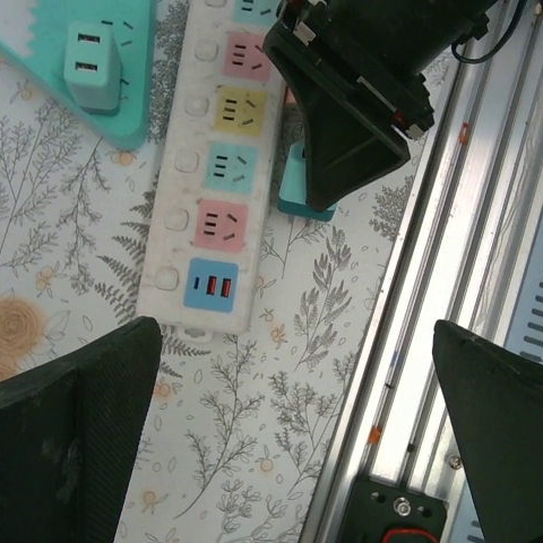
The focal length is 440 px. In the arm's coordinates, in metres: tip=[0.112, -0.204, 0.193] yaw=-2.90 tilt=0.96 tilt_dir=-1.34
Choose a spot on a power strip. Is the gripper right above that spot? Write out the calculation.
Power strip: pixel (214, 192)
Spot straight below the gripper: (293, 320)
Error right in the picture ≈ -0.055 m
Error up in the picture ≈ 0.089 m
Picture right, in the arm's axes = (cos(yaw), sin(yaw)) = (cos(-2.90), sin(-2.90)) = (-0.971, -0.239)
Picture up, in the arm's axes = (-sin(yaw), cos(yaw)) = (0.239, -0.971)
Move = error right · picture right + error up · picture up = -0.055 · (-0.971, -0.239) + 0.089 · (0.239, -0.971) = (0.075, -0.073) m
New position = tip + move = (0.112, -0.204) + (0.075, -0.073) = (0.187, -0.277) m
Length of the move = √(0.075² + (-0.073)²) = 0.105 m
Lined up (within 0.02 m)? 0.105 ≥ 0.02, so no
